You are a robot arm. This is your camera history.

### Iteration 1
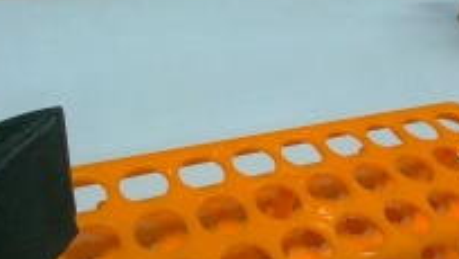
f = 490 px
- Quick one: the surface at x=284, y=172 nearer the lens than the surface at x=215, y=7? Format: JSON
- {"answer": true}
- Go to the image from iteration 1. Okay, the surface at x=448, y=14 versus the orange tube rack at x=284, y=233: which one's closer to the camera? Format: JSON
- {"answer": "orange tube rack at x=284, y=233"}
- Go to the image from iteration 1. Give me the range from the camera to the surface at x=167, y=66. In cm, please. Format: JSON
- {"answer_cm": 34.1}

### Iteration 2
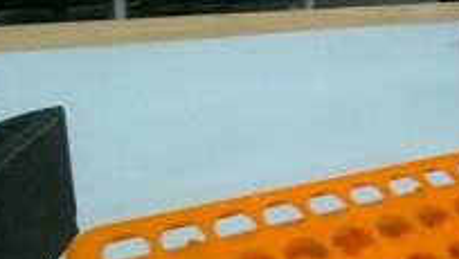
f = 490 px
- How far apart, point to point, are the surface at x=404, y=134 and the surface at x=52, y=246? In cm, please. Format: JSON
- {"answer_cm": 32.0}
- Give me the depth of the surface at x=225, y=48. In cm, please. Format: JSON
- {"answer_cm": 45.0}
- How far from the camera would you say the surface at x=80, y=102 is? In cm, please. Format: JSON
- {"answer_cm": 36.3}
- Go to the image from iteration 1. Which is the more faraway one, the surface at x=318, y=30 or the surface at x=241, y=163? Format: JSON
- {"answer": "surface at x=318, y=30"}
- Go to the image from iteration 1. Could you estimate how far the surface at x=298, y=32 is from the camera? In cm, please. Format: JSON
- {"answer_cm": 40.3}
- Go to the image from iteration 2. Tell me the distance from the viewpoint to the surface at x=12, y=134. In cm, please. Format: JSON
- {"answer_cm": 7.6}
